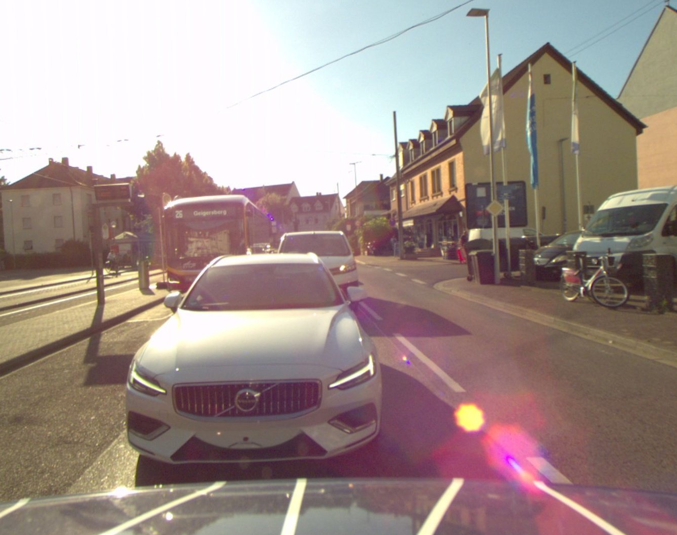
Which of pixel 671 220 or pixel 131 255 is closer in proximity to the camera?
pixel 671 220

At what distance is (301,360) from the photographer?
323 cm

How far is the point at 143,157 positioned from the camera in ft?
179

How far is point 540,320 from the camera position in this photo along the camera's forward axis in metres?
9.15

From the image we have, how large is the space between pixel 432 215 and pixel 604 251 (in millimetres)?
24039

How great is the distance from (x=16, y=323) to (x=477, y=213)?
25273mm

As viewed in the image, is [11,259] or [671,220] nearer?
[671,220]

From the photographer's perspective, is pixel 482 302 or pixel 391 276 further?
pixel 391 276

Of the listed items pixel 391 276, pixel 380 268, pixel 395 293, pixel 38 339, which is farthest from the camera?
pixel 380 268

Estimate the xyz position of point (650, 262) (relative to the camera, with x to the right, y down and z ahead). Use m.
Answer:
(5.53, -0.12, 8.80)

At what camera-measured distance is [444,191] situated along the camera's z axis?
33.2 meters

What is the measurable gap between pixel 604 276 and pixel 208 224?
10100 millimetres

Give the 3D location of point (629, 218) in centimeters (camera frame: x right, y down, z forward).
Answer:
(746, -129, 1263)

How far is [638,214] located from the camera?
12663 mm

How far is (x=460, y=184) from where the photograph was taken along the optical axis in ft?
98.9

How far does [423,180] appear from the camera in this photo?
39.1m

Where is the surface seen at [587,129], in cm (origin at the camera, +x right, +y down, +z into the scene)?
(1542, -872, 3007)

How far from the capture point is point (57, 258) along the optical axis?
153 ft

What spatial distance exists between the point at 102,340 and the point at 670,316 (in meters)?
10.4

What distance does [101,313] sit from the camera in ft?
37.1

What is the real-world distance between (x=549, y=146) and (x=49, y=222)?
56.4 m

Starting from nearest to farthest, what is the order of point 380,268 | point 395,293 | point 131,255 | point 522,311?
point 522,311
point 395,293
point 380,268
point 131,255

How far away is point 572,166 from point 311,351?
31.2 meters
